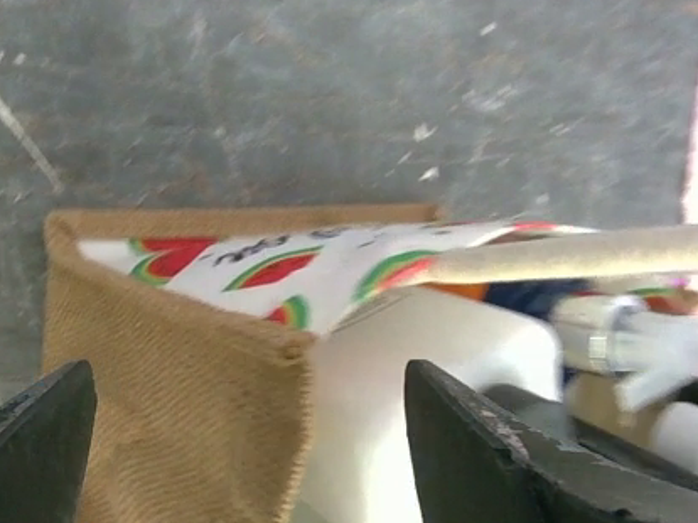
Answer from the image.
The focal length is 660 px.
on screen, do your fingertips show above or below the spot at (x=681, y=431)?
above
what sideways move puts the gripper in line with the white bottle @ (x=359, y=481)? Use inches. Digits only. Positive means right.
+1
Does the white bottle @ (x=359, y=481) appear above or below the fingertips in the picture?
below
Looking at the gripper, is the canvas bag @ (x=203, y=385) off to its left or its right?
left
